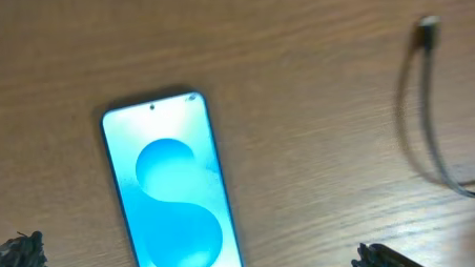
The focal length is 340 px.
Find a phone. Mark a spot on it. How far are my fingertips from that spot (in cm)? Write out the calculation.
Where the fingertips would meet: at (203, 259), depth ≈ 9.5 cm
Phone: at (158, 132), depth ≈ 23.9 cm
Ahead = object depth - fingertip depth = 23.9 - 9.5 = 14.4 cm
Right of the fingertips ≈ -3.3 cm
Down from the fingertips ≈ -3.8 cm
Straight-line distance = √(ahead² + right² + down²) = √(14.4² + (-3.3)² + (-3.8)²) = 15.3 cm
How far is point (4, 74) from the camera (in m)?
0.235
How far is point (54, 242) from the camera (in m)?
0.246
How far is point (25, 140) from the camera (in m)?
0.239
